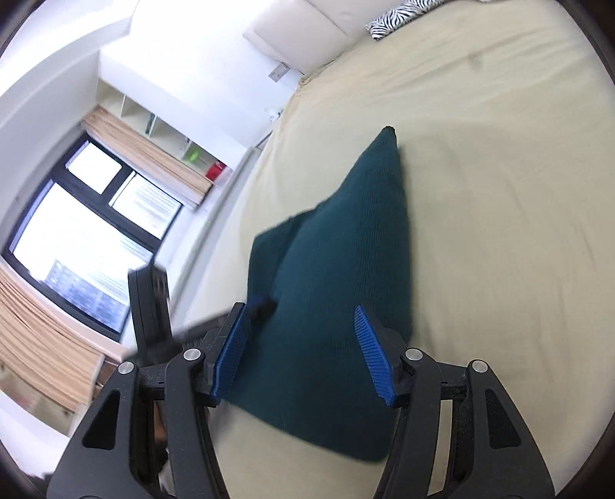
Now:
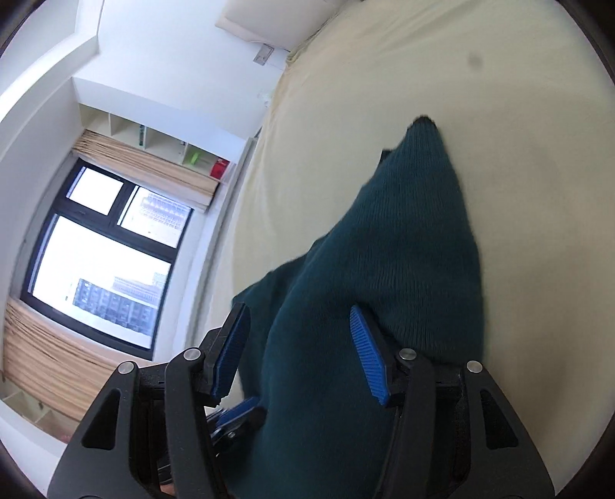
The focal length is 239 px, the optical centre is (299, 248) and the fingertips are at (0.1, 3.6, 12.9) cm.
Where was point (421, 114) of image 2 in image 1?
[389, 125]
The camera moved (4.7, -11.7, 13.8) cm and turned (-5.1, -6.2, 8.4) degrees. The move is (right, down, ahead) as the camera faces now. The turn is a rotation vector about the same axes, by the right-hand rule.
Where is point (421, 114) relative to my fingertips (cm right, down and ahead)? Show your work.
Match in image 1: (389, 125)
Lens distortion: too large to triangulate
Depth ≈ 14.7 cm
Right of the camera ≈ 9.5 cm
Down from the camera ≈ -10.5 cm
Offset = (right, down, depth) - fingertips = (9.5, -10.5, 14.7) - (0.1, 3.6, 12.9) = (9.4, -14.1, 1.8) cm
Would closing now pinch that exact spot? no
